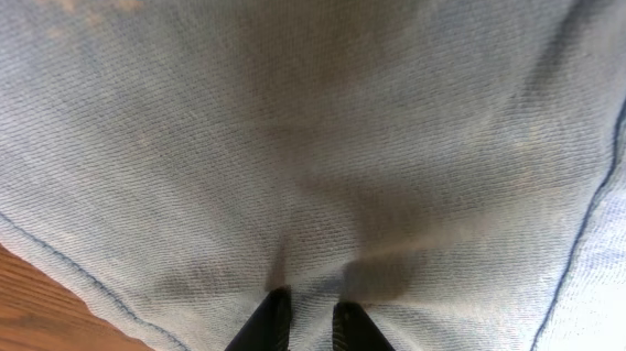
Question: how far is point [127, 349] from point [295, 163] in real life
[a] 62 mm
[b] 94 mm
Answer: b

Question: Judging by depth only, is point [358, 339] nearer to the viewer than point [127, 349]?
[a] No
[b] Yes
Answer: b

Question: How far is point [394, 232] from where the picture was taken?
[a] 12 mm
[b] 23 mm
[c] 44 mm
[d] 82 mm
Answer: d

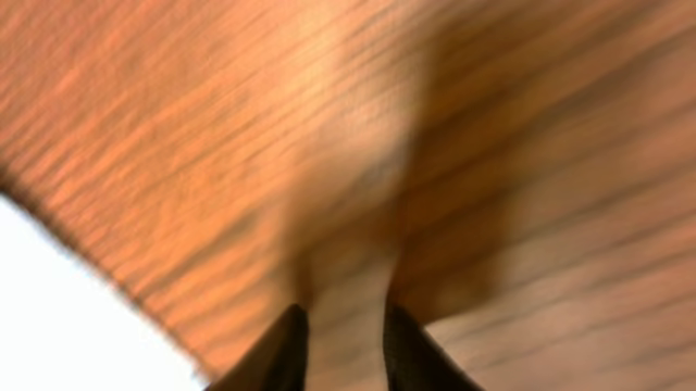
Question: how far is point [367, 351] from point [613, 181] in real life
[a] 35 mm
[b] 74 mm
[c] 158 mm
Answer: b

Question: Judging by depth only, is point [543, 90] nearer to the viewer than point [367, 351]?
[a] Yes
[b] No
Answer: a

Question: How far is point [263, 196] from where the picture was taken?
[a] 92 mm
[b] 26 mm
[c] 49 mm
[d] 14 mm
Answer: a

